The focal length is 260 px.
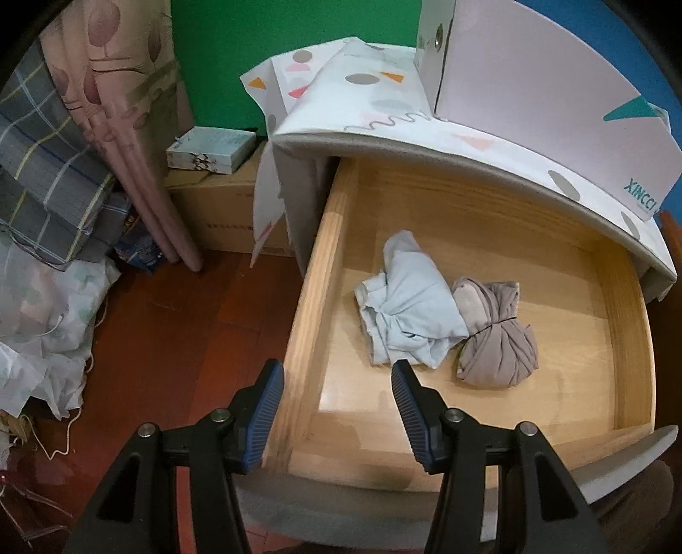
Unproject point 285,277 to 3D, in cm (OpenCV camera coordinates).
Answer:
(-12.0, -3.7, 61.0)

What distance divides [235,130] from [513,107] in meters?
0.575

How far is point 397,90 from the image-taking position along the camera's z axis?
16.9cm

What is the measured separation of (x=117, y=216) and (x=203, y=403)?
46.3 centimetres

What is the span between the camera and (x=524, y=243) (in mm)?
268

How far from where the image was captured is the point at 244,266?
62.4 cm

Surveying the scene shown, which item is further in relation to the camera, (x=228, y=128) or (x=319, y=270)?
(x=228, y=128)

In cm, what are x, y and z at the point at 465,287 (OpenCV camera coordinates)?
(10.3, -0.5, 19.3)

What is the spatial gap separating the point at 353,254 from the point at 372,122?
137 millimetres

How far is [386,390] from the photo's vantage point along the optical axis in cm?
20.0

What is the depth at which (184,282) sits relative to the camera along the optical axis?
1.990ft

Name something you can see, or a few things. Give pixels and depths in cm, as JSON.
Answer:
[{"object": "small box", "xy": [209, 149], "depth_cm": 44.0}]

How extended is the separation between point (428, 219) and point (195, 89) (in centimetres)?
57.9

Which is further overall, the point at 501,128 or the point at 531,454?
the point at 501,128

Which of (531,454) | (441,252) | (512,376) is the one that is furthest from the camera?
(441,252)

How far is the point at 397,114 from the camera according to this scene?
14.4 cm

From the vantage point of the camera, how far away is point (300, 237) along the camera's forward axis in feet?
0.747

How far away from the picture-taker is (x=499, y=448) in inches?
2.37
